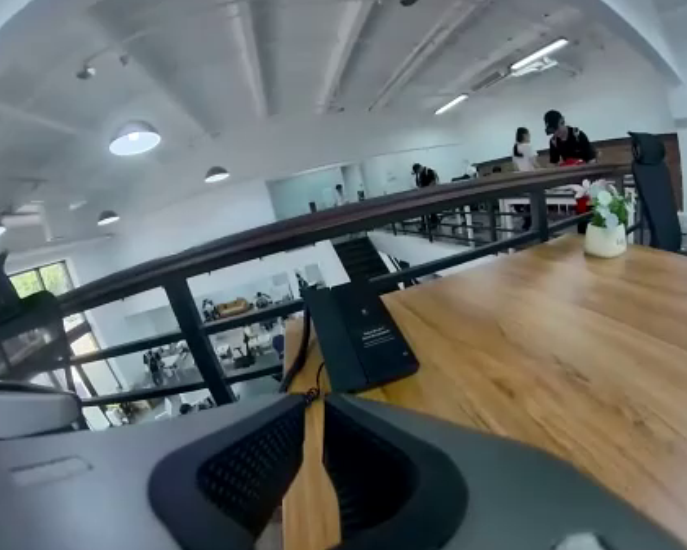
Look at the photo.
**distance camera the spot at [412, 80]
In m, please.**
Approx. 4.436 meters

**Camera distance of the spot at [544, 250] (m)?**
Approx. 0.649 meters

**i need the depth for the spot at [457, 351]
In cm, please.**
Approx. 35.2 centimeters

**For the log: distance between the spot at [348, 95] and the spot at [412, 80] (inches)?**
Approx. 58.4 inches

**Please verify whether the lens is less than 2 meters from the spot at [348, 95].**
No

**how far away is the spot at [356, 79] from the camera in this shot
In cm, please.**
Approx. 432.8 centimeters

